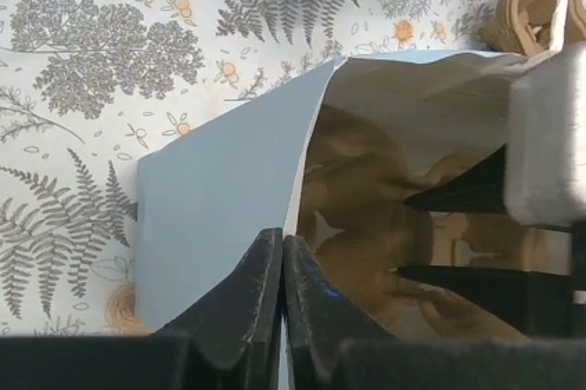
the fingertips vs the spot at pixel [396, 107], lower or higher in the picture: lower
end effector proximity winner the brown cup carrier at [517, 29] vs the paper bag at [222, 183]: paper bag
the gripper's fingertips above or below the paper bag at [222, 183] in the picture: below
